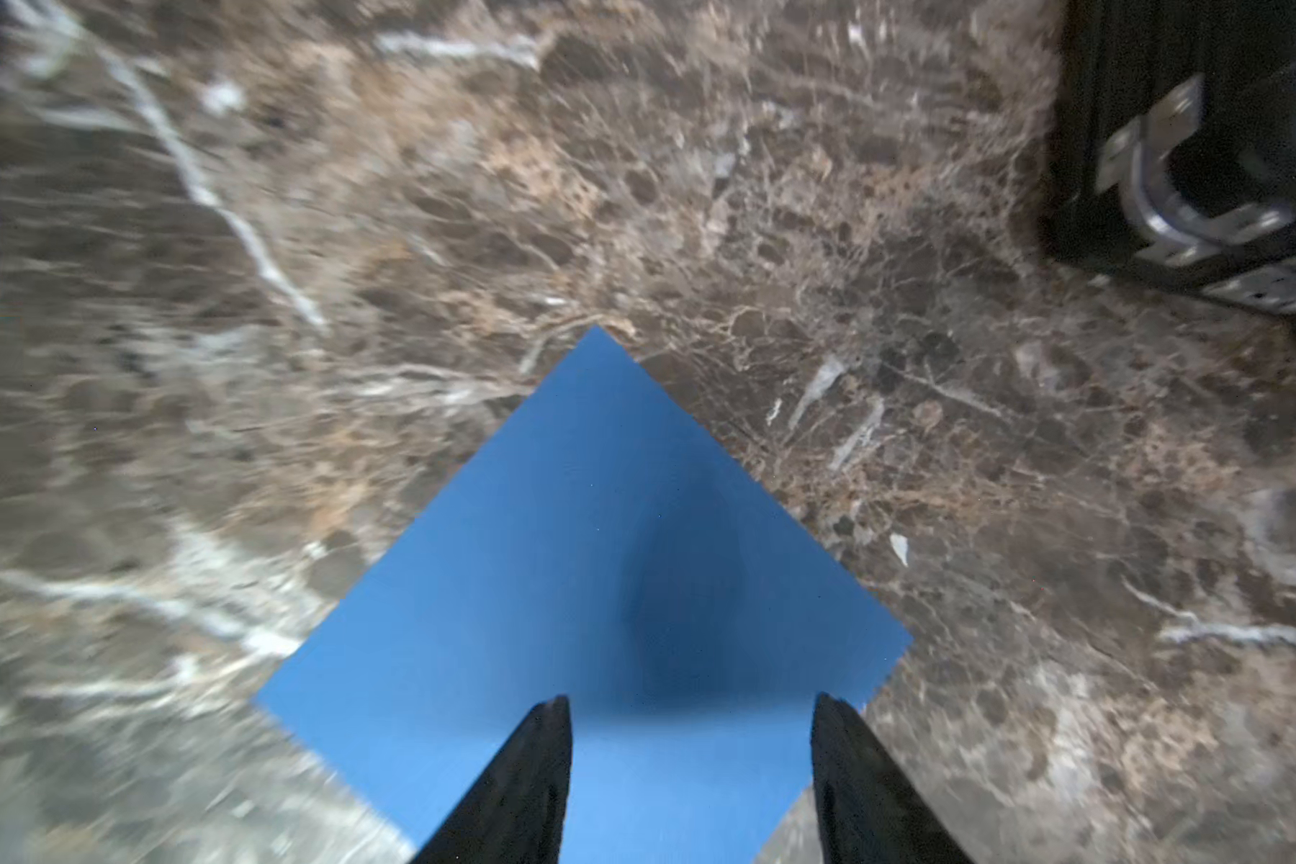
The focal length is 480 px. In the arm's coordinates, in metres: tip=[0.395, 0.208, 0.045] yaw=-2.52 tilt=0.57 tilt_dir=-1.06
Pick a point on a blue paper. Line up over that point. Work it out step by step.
Blue paper: pixel (602, 571)
Where the gripper would land: (678, 663)
Error right in the image ≈ -0.020 m
Error up in the image ≈ 0.023 m
Image right, in the arm's axes = (cos(yaw), sin(yaw)) = (cos(-2.52), sin(-2.52)) = (-0.813, -0.582)
Image up, in the arm's axes = (-sin(yaw), cos(yaw)) = (0.582, -0.813)
Move = error right × image right + error up × image up = -0.020 × (-0.813, -0.582) + 0.023 × (0.582, -0.813) = (0.030, -0.007) m
Goal = tip + move = (0.395, 0.208) + (0.030, -0.007) = (0.425, 0.201) m
Length of the move = √(0.030² + (-0.007)²) = 0.031 m
Lined up to begin with (within 0.02 m)? 0.031 ≥ 0.02, so no
